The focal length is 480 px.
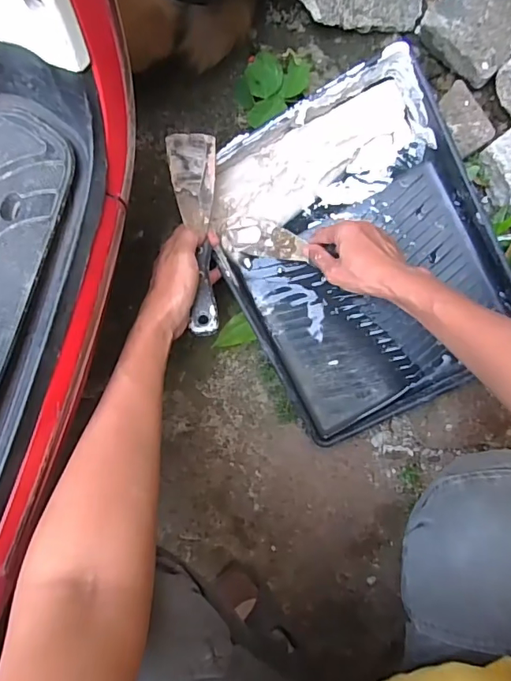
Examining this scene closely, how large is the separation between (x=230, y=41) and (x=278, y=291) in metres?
0.294

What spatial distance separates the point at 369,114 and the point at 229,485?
483mm

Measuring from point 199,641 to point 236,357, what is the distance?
1.075 feet

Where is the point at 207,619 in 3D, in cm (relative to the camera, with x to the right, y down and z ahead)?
(-3.6, 20.9, 36.4)

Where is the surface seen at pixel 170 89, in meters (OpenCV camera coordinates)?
(-0.103, -0.305, 0.589)

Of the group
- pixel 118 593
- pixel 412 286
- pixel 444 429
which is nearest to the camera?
pixel 118 593

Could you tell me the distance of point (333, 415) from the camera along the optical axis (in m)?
0.596

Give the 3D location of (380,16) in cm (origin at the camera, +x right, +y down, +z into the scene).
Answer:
(14.7, -38.0, 56.4)

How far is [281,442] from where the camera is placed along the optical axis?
0.624m

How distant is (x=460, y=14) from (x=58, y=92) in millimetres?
486

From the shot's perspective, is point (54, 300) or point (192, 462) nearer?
point (54, 300)

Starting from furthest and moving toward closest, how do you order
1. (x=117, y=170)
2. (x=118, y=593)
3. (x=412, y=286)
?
(x=412, y=286), (x=117, y=170), (x=118, y=593)

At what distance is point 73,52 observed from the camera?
0.824ft

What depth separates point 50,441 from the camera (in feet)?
1.075

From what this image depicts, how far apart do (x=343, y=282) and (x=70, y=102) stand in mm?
295

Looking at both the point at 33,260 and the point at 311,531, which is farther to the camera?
the point at 311,531

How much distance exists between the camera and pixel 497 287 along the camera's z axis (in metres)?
0.539

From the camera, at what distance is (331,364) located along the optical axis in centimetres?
58.6

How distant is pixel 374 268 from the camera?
46.1 cm

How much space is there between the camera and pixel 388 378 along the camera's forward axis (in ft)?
1.909

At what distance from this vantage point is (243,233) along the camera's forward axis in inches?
22.67

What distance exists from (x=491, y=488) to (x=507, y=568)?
1.69 inches
